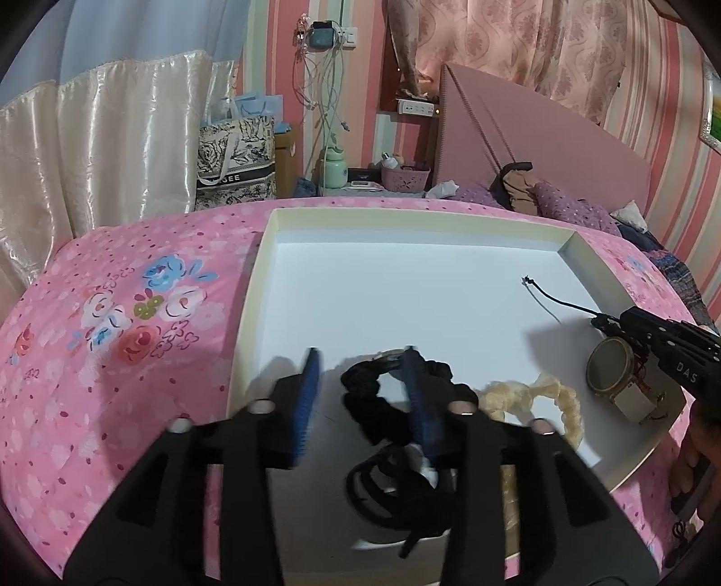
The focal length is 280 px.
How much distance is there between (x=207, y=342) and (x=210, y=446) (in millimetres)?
103

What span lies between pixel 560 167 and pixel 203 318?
1.537 meters

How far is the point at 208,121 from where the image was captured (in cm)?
64.2

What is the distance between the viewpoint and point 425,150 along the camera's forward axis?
1.063 metres

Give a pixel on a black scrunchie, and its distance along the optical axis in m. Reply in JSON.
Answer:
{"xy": [383, 405], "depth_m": 0.118}

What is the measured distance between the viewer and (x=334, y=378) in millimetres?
147

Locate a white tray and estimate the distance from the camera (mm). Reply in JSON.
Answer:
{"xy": [405, 216], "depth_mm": 227}

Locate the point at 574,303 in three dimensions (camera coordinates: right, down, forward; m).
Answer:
(0.204, 0.016, 0.209)

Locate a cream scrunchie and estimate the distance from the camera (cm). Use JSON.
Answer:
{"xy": [532, 397], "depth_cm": 12.2}

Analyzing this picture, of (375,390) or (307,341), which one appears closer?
(375,390)

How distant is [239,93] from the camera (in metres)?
0.806

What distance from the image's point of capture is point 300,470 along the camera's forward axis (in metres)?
0.107

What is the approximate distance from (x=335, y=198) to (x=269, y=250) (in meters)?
0.123

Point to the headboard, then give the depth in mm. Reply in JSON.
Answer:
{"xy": [540, 135], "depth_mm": 947}

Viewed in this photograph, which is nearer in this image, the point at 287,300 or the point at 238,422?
the point at 238,422

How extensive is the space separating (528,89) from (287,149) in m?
1.080

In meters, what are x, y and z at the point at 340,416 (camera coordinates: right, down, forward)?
(-0.010, 0.066, 0.131)

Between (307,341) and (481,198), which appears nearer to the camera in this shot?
(307,341)

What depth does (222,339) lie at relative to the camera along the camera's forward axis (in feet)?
0.516

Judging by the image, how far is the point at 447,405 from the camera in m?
0.081

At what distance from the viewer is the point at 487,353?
166 mm
